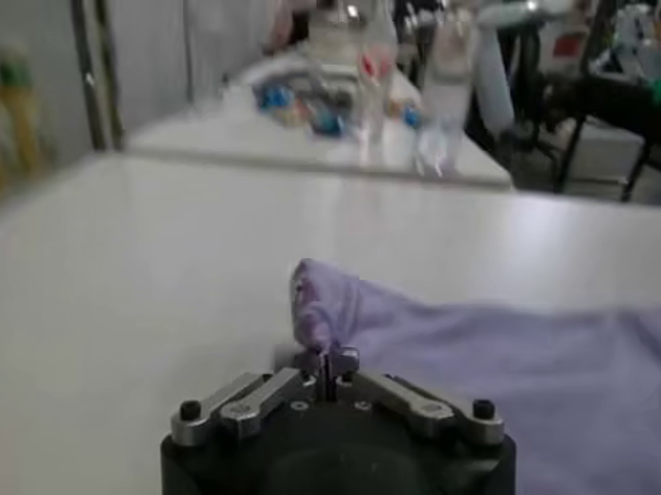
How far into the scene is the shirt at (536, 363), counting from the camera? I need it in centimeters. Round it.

roughly 31 cm

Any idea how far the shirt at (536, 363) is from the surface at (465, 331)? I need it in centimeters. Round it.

roughly 5 cm

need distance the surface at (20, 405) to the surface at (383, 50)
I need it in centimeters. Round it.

roughly 73 cm

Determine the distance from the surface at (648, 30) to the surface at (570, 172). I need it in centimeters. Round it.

roughly 277 cm

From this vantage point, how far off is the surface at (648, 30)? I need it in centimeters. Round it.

roughly 501 cm

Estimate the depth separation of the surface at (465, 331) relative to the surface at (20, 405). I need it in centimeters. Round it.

roughly 9 cm

